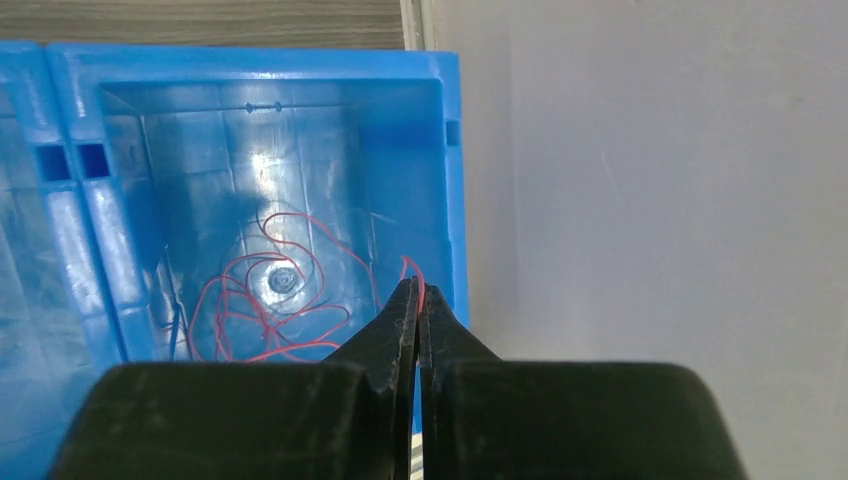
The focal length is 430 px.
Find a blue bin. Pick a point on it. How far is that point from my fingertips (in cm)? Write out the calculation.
Where the fingertips would meet: at (417, 290), depth ≈ 14.9 cm
Blue bin: at (228, 135), depth ≈ 26.0 cm
Forward = object depth − fingertip depth = 26.0 − 14.9 = 11.1 cm
Right of the fingertips ≈ -11.7 cm
Down from the fingertips ≈ -8.1 cm
Total distance = √(forward² + right² + down²) = √(11.1² + (-11.7)² + (-8.1)²) = 18.0 cm
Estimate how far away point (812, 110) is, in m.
0.159
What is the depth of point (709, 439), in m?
0.031
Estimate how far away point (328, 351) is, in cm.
31.3
